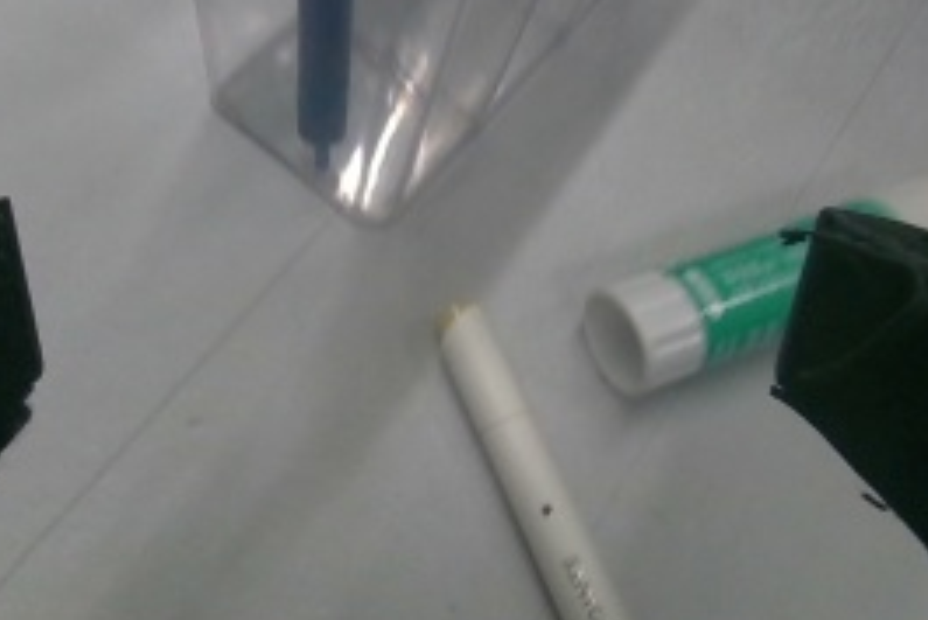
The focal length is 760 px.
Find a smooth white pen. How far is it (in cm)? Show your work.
Location: (586, 600)
Endpoints: (522, 533), (573, 509)
Span in pixels = sqrt((573 - 522)^2 + (533 - 509)^2) = 56 px
True span: about 1.2 cm
Distance = focal length * true span / span in pixels = 760 * 1.2 / 56 = 16.3 cm
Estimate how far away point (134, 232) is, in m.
0.183
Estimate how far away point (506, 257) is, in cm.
18.9
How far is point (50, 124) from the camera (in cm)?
19.1
